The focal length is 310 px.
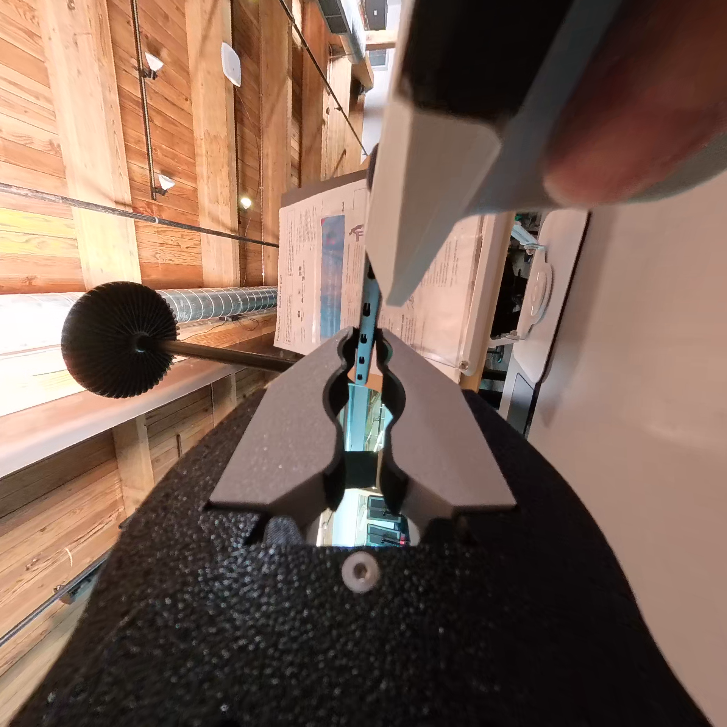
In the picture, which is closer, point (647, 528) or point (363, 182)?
point (647, 528)

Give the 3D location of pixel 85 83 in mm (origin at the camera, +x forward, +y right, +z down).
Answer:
(1898, -1728, -1740)

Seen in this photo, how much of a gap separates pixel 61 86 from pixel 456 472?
3203mm

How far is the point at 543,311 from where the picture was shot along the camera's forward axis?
1.350 ft

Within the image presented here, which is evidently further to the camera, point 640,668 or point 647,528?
point 647,528

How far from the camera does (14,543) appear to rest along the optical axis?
6.828 feet

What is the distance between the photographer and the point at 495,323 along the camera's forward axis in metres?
1.77

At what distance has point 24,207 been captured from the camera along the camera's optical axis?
1904mm

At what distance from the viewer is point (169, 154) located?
2.82 m

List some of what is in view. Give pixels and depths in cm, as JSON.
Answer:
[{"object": "rod", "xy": [118, 340], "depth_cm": 100.5}, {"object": "slim grey hub", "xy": [367, 314], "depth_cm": 12.2}]

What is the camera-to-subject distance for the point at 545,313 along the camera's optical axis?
407 mm

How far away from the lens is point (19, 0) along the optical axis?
1.75 metres

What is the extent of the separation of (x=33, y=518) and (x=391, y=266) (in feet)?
10.94

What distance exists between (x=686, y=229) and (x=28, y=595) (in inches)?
147.72

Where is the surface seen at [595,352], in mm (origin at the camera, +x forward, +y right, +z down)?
(280, 213, -10)

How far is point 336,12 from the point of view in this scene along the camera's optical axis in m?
4.04

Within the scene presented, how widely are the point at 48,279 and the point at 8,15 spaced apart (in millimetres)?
1441

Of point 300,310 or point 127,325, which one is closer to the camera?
point 300,310
